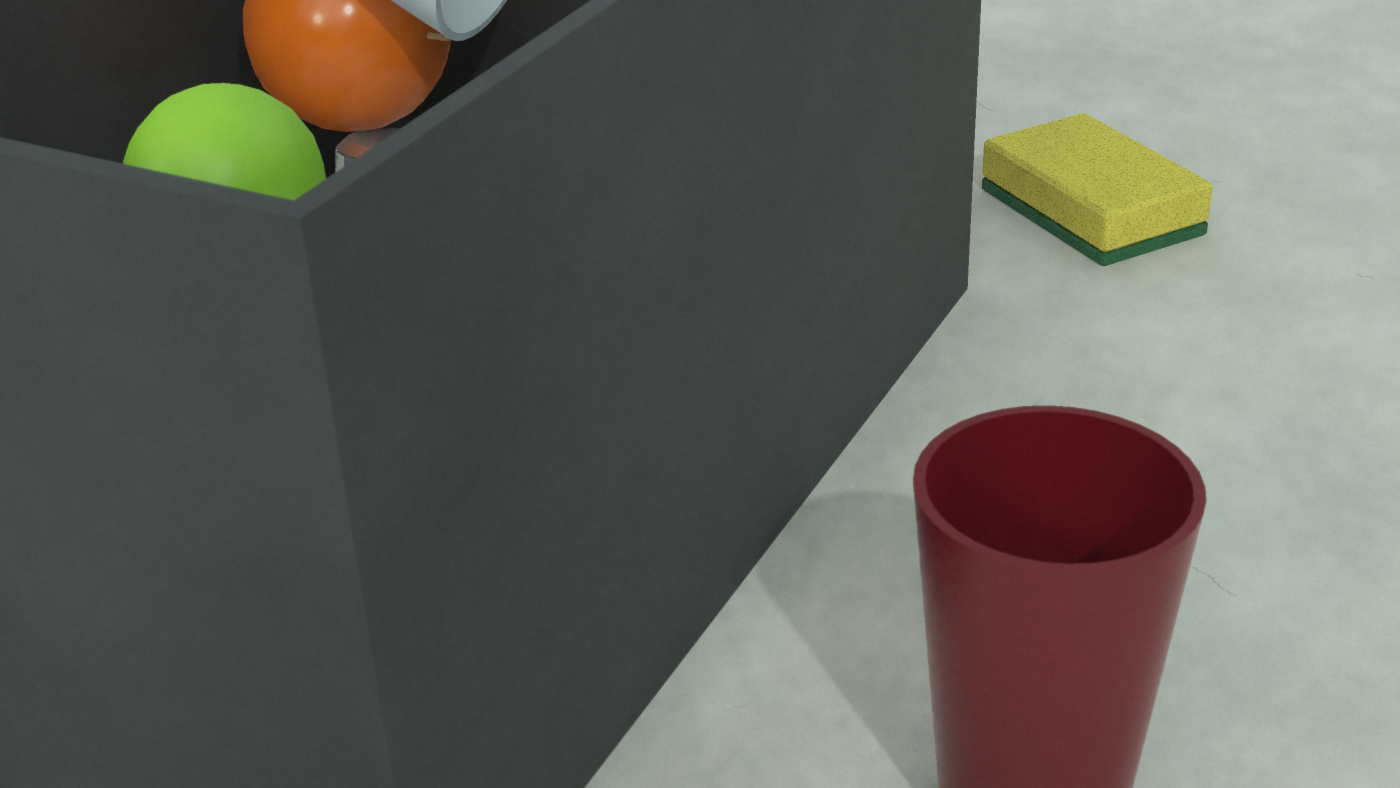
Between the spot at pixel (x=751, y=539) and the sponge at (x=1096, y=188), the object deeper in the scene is the sponge at (x=1096, y=188).
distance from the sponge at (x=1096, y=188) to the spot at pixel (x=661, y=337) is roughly 336 millimetres
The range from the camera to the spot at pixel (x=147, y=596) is 447 millimetres.
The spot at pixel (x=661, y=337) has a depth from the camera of 519 millimetres.
